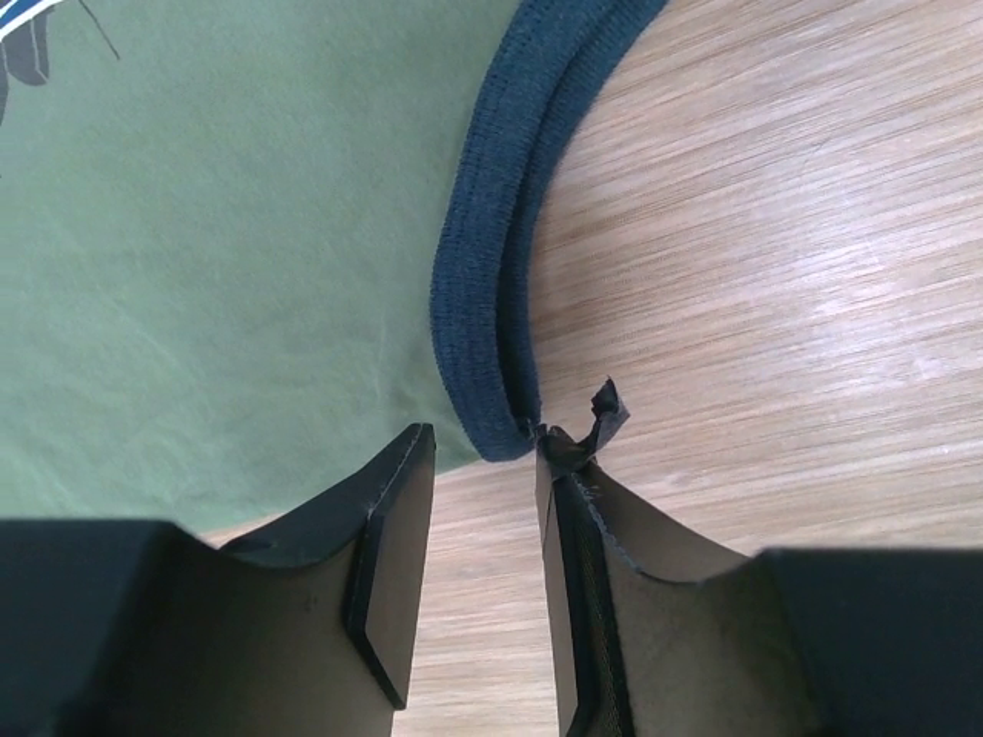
- Relative to where the hand is now, is the green cloth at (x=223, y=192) left or right?
- left
- Estimate how much forward motion is left before the fingertips draw even with the green cloth.
- 6.4 cm
